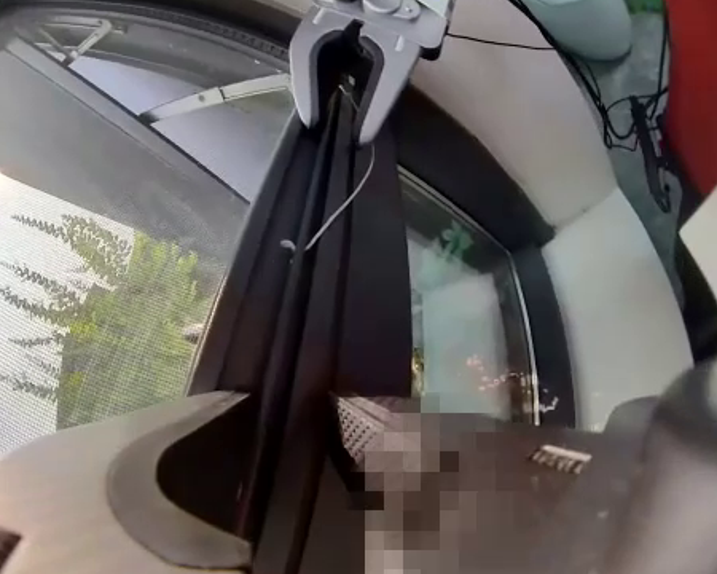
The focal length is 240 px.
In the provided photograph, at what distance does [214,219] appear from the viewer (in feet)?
1.474

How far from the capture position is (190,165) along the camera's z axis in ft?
1.256

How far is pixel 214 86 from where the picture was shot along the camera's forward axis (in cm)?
28.1

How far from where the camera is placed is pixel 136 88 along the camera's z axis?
9.40 inches

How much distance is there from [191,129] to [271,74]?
0.217m

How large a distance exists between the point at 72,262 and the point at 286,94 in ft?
1.505

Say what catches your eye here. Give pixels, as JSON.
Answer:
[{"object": "dark bar", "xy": [314, 308]}]

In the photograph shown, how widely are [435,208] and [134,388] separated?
741mm

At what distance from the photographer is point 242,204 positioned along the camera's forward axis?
514 mm

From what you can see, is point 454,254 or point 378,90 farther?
point 454,254

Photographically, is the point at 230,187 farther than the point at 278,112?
Yes

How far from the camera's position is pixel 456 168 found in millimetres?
509

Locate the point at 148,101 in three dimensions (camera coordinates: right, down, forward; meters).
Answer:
(-0.377, -0.360, 0.268)

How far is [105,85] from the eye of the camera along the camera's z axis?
0.671 feet

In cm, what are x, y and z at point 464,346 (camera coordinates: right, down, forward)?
(36.7, 20.4, 82.8)

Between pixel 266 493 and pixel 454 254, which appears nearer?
pixel 266 493

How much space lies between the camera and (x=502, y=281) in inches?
29.16

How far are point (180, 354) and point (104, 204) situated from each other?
0.321 meters
